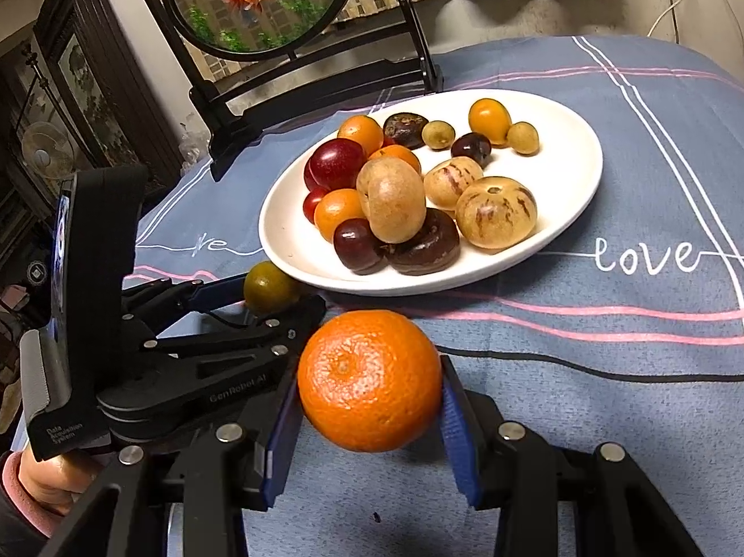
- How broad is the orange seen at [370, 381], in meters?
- 0.045m wide.
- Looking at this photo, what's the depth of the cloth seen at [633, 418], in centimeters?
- It's roughly 10.3cm from the lens.
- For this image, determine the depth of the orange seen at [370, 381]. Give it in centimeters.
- 9.7cm from the camera.
